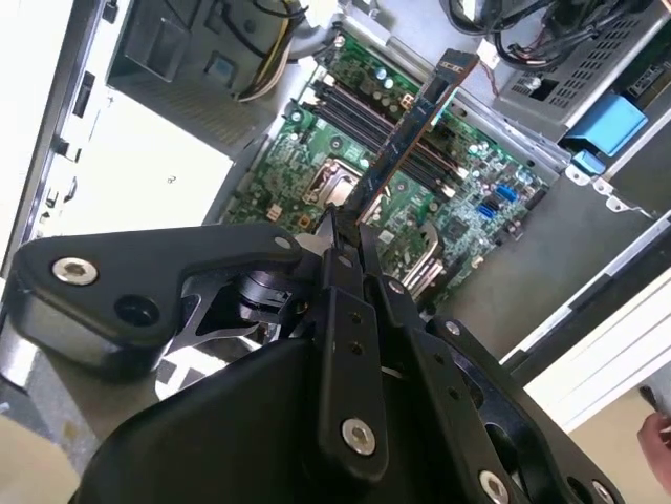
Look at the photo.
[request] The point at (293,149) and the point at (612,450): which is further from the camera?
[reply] The point at (612,450).
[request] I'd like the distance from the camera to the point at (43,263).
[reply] About 6.6 cm.
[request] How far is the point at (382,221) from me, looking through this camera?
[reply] About 42.1 cm.
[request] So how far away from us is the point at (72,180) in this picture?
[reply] About 25.5 cm.
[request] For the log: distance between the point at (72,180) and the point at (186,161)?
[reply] About 7.2 cm.
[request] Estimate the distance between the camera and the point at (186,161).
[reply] About 25.4 cm.
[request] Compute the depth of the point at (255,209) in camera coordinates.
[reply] About 42.2 cm.
